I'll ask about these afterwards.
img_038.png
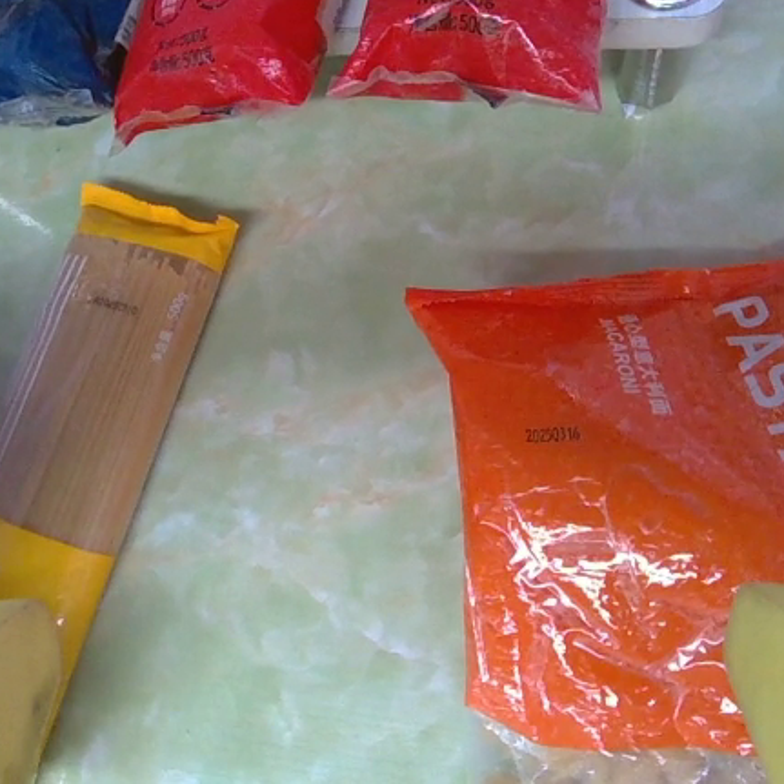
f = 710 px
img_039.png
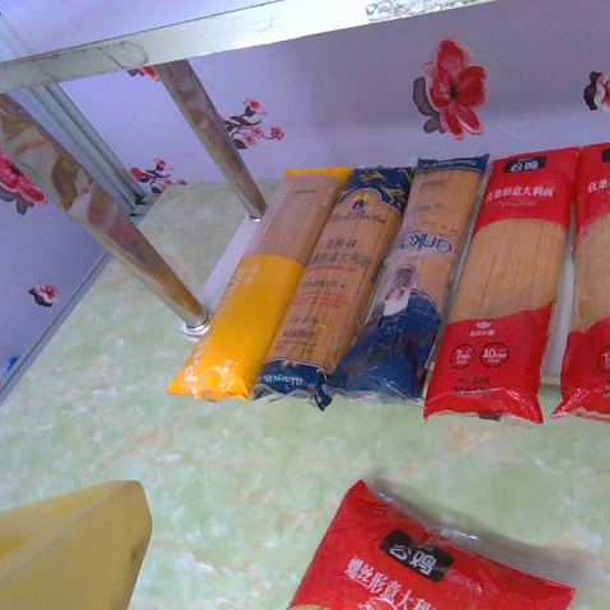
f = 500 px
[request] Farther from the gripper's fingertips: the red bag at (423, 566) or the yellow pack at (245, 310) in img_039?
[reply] The yellow pack.
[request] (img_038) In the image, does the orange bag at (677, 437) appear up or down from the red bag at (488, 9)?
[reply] Down.
